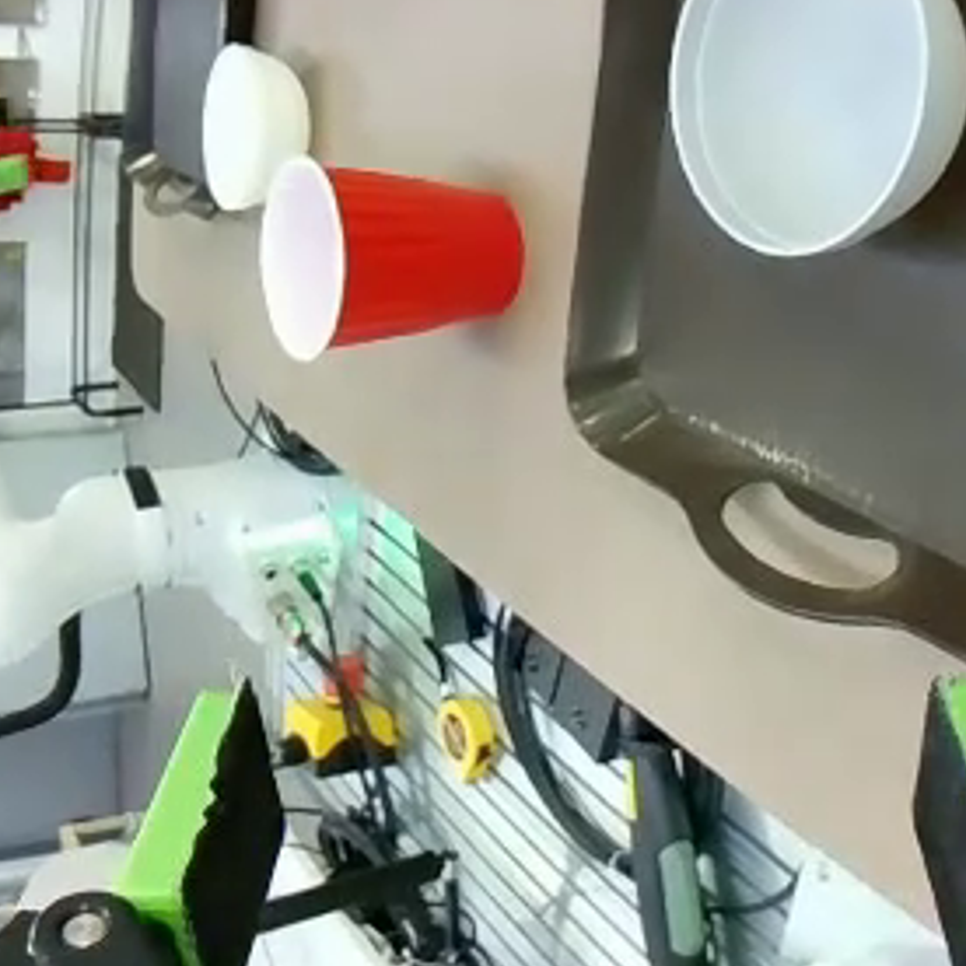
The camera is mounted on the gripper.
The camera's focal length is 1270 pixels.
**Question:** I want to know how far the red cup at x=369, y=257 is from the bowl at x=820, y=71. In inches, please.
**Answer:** 9.2 inches.

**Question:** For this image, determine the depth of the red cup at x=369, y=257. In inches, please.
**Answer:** 22.5 inches.

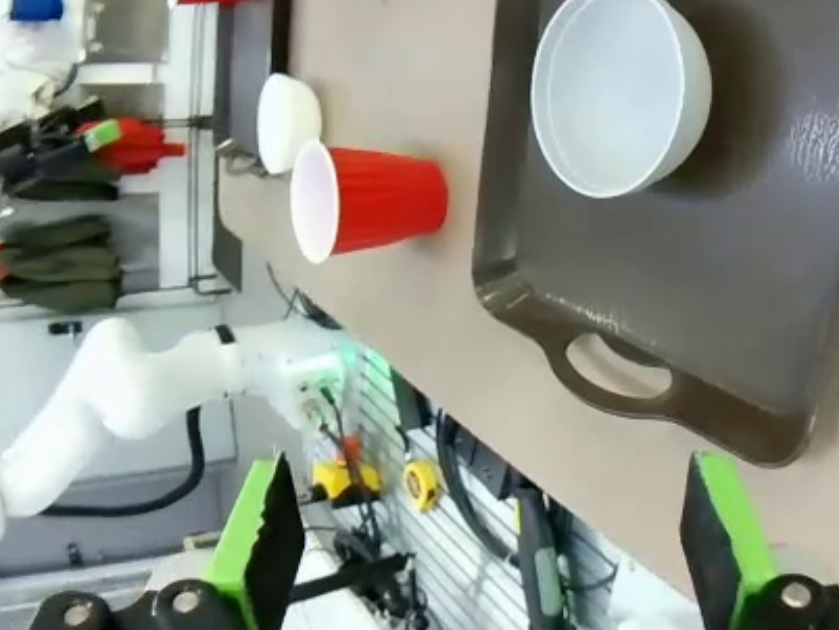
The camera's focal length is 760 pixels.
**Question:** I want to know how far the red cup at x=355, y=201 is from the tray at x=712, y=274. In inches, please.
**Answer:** 11.2 inches.

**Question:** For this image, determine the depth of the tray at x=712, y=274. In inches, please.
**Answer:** 15.7 inches.

